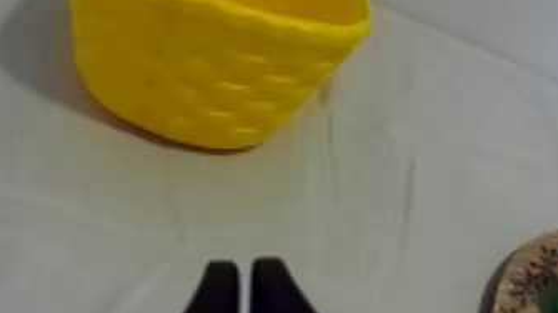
How far does the camera sit from the surface at <405, 210>? Roughly is fine.
Answer:
Approximately 46 cm.
How far does the camera sit from the surface at <80, 122>? Roughly is fine.
Answer:
Approximately 43 cm.
How far does the camera sit from the surface at <274, 34>? Roughly is fine.
Answer:
Approximately 37 cm.
How far does the camera sit from the surface at <267, 49>? Roughly is fine.
Answer:
Approximately 38 cm.
How far does the camera sit from the surface at <520, 109>? Roughly is fine.
Answer:
Approximately 64 cm.
